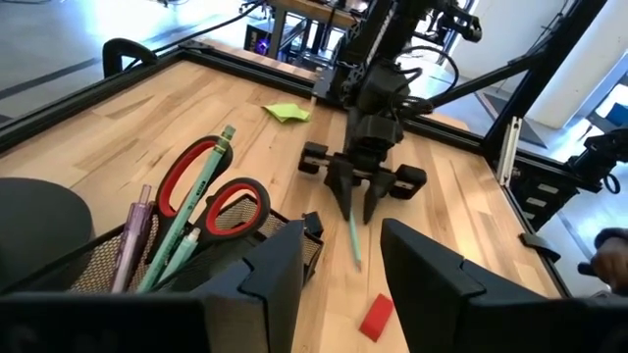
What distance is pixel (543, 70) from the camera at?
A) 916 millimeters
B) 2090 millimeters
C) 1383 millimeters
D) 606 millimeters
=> D) 606 millimeters
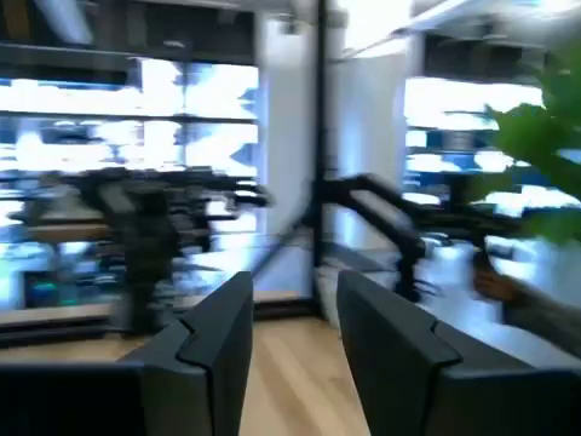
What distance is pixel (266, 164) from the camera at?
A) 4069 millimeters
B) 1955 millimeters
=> A) 4069 millimeters
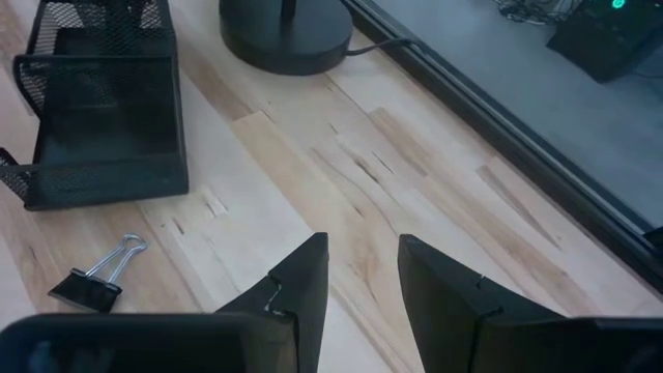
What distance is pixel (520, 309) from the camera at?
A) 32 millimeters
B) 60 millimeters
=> B) 60 millimeters
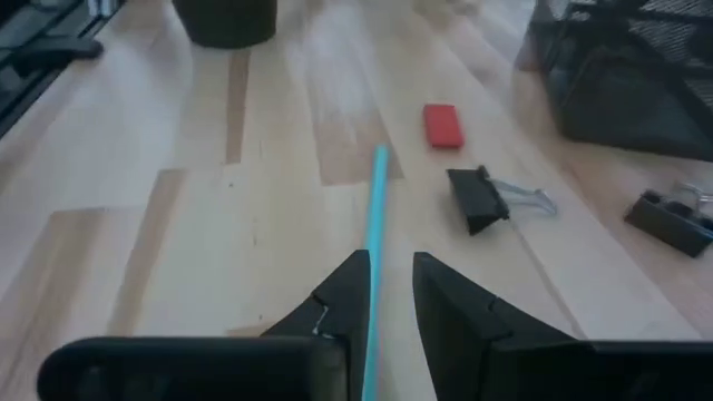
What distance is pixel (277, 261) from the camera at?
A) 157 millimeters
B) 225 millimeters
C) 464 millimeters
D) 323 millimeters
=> A) 157 millimeters
